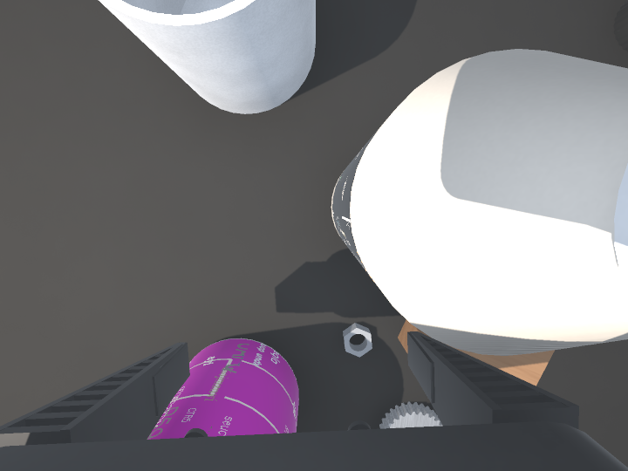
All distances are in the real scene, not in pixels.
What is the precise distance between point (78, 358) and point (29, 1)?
212mm

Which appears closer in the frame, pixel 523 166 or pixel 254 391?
pixel 523 166

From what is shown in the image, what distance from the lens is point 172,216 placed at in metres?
0.19

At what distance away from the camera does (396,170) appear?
0.06 meters

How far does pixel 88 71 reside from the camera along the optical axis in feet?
0.61

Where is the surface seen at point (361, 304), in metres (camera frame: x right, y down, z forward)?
(0.029, 0.043, 0.198)

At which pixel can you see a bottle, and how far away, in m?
(499,204), 0.044 m

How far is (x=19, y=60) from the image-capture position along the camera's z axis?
0.609 ft

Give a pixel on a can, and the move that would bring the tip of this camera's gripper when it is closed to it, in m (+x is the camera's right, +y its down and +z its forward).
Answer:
[234,393], offset (-0.028, 0.020, 0.006)

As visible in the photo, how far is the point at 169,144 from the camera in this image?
190 mm

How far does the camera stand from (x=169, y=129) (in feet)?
0.62

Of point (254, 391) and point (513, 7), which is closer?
point (254, 391)

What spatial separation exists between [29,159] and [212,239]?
11.8cm

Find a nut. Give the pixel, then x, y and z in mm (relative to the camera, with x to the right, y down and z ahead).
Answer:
(360, 347), at (28, 68, 196)

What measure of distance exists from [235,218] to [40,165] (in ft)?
0.39

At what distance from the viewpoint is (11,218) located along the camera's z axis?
0.19 meters

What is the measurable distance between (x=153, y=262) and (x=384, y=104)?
16.7cm

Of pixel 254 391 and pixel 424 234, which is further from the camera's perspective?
pixel 254 391

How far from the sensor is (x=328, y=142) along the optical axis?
18.9 cm

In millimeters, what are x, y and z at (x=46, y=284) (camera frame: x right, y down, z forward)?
(-165, 30, 198)
